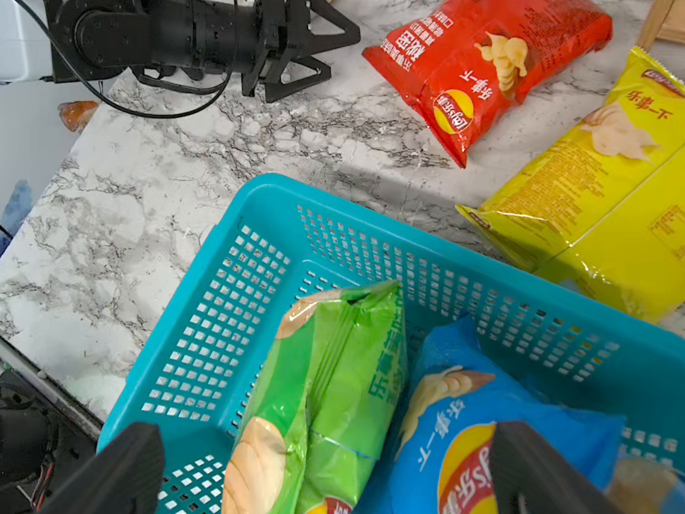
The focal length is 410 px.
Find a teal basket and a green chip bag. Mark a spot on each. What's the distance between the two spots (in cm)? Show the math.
Teal basket: at (294, 242), depth ≈ 41.5 cm
Green chip bag: at (306, 453), depth ≈ 18.6 cm
Offset across the image ≈ 7.8 cm
Depth offset = 41.5 − 18.6 = 22.9 cm
Distance = √(offset across the image² + depth offset²) = √(7.8² + 22.9²) = 24.2 cm
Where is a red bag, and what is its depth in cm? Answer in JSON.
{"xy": [517, 1], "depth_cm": 39.5}
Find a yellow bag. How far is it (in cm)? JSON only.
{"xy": [651, 194], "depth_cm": 30.1}
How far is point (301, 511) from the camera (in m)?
0.18
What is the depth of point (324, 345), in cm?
20.5
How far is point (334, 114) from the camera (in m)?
0.50
